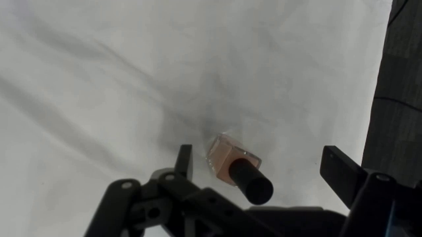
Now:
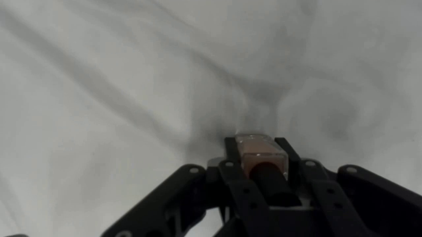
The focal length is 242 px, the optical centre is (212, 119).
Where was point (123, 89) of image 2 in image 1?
[77, 122]
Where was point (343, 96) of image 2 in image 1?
[265, 129]
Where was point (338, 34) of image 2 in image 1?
[259, 82]
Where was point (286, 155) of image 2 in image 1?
on the gripper
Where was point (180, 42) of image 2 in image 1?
[132, 84]
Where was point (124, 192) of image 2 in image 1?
[74, 219]
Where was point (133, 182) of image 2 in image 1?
[83, 209]
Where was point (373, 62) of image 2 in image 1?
[285, 103]
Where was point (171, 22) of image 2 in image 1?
[125, 67]
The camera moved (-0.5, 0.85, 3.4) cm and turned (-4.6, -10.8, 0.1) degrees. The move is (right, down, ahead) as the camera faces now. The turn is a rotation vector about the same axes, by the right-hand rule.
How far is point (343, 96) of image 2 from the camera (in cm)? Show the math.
Match in image 1: (265, 129)
Lens distortion: small
With the camera's turn undone = (265, 129) rotated by (4.6, 10.8, -0.1) degrees = (316, 109)
Shift in x = 316 - 343 = -27 px
Pixels from centre = 316 - 212 = 104 px
Depth = (focal length · move right - pixels from centre · move ahead) / shift = (242 · (-0.5) - 104 · 3.4) / (-27) = (-121 - 353.6) / (-27) = -474.6 / (-27) = 17.6 cm
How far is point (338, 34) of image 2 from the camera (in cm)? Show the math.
Match in image 1: (259, 82)
Lens distortion: small
With the camera's turn undone = (259, 82) rotated by (4.6, 10.8, -0.1) degrees = (310, 59)
Shift in x = 310 - 338 = -28 px
Pixels from centre = 310 - 212 = 98 px
Depth = (focal length · move right - pixels from centre · move ahead) / shift = (242 · (-0.5) - 98 · 3.4) / (-28) = (-121 - 333.2) / (-28) = -454.2 / (-28) = 16.2 cm
